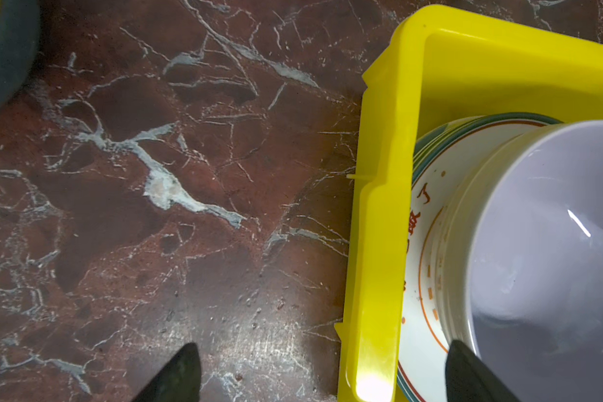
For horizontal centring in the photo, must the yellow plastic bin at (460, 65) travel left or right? Left
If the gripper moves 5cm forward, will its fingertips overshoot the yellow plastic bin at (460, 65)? No
